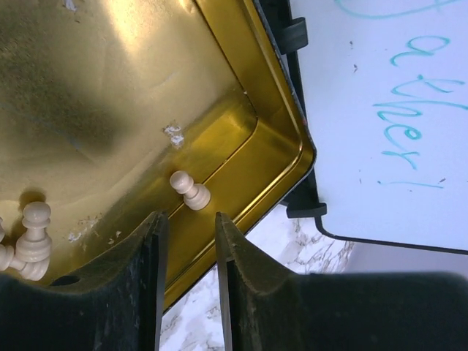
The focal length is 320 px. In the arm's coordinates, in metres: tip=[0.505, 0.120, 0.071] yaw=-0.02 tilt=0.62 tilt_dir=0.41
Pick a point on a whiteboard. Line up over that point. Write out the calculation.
Whiteboard: at (406, 60)
Where the gripper would land: (149, 171)
Gap right in the image: about 0.109 m
Gap up in the image: about 0.059 m
Image right, in the arm's axes = (cos(yaw), sin(yaw)) = (cos(-0.02), sin(-0.02)) = (1.000, -0.020)
Image up, in the arm's axes = (-sin(yaw), cos(yaw)) = (0.020, 1.000)
Move = gap right * image right + gap up * image up = 0.109 * (1.000, -0.020) + 0.059 * (0.020, 1.000) = (0.110, 0.057) m
Goal = tip + move = (0.505, 0.120) + (0.110, 0.057) = (0.615, 0.177) m
Distance to move = sqrt(0.110^2 + 0.057^2) = 0.124 m
Lined up before moving (within 0.02 m)? 0.124 >= 0.02, so no
